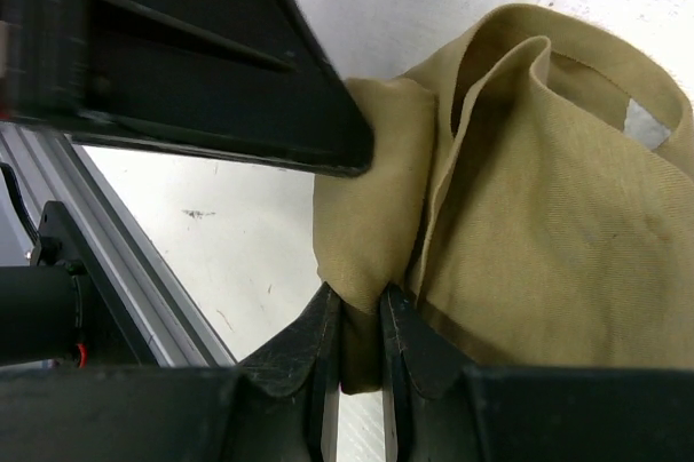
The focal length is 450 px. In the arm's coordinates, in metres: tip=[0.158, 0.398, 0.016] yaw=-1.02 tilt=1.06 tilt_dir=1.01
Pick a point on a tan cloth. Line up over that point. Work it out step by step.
Tan cloth: at (547, 241)
Going straight down, the gripper lands at: (386, 282)
Offset right in the image ≈ 0.060 m
Offset up in the image ≈ 0.015 m
Image right, in the arm's axes = (cos(yaw), sin(yaw)) = (cos(-1.02), sin(-1.02)) = (0.523, -0.852)
Image up, in the arm's axes = (-sin(yaw), cos(yaw)) = (0.852, 0.523)
Move = offset right * image right + offset up * image up = 0.060 * (0.523, -0.852) + 0.015 * (0.852, 0.523) = (0.044, -0.043) m
Goal = tip + move = (0.158, 0.398) + (0.044, -0.043) = (0.202, 0.355) m
Distance to move = sqrt(0.044^2 + (-0.043)^2) = 0.062 m
Lined up before the move (within 0.02 m)? 0.062 >= 0.02, so no
